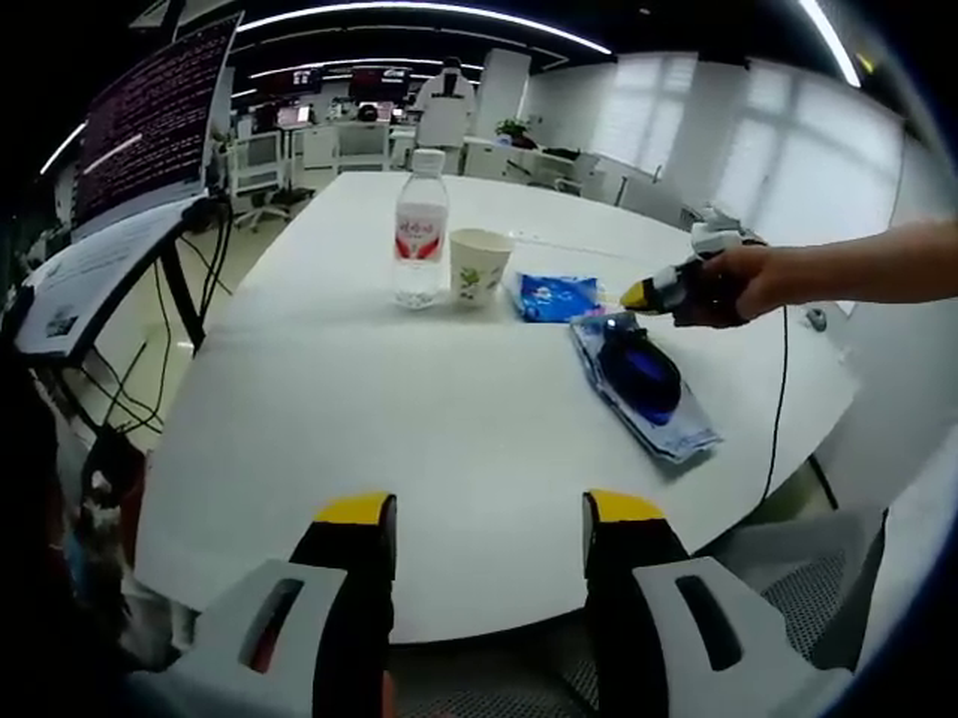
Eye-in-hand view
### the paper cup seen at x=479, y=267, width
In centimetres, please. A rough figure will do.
6cm.

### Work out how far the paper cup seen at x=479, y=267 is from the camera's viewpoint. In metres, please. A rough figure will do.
0.34m.

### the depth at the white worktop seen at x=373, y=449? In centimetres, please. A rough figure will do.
22cm.

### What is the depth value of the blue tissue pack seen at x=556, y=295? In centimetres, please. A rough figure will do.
42cm.

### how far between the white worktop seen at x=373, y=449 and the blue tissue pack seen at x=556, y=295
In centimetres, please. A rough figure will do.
31cm.

